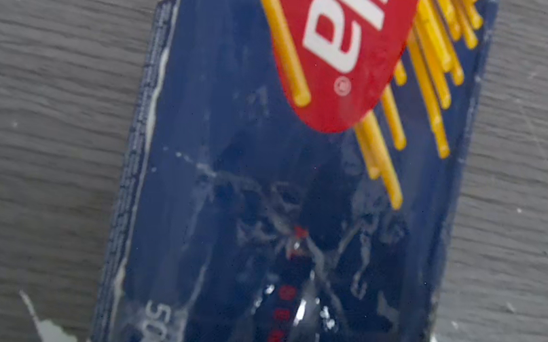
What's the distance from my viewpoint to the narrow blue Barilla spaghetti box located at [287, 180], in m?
0.089m.
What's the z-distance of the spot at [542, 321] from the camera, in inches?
5.6in.
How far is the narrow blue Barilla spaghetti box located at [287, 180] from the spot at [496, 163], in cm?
7.9cm.
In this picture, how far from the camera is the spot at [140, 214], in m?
0.088m.
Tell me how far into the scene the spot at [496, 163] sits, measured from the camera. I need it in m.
0.137m.
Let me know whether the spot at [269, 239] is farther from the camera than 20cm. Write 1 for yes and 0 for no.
0
